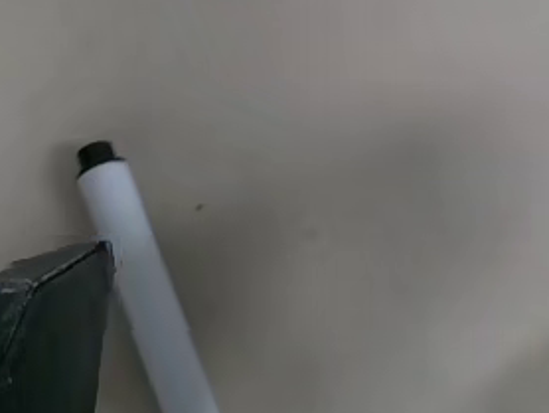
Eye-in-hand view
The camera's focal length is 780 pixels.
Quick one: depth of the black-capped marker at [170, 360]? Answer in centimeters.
13.7 centimeters
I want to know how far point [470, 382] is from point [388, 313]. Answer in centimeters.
2.0 centimeters
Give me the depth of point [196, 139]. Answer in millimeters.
154 millimeters
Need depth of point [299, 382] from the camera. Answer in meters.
0.144 meters
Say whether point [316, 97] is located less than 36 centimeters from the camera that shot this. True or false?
true
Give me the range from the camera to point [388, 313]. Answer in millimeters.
149 millimeters
